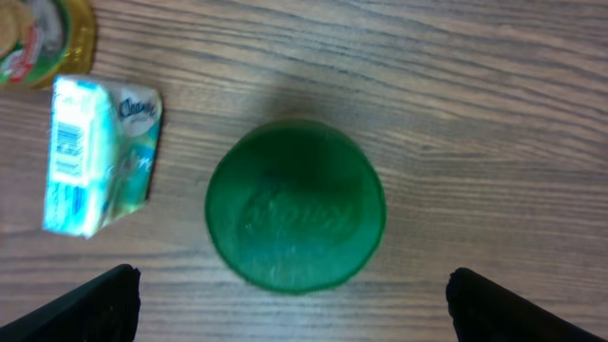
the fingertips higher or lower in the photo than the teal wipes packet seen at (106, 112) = Lower.
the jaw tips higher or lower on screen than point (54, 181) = Lower.
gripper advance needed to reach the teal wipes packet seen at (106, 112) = 64 mm.
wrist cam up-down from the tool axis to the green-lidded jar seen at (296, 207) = Up: 13 mm.
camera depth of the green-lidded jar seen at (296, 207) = 111 mm.
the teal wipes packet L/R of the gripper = Left.
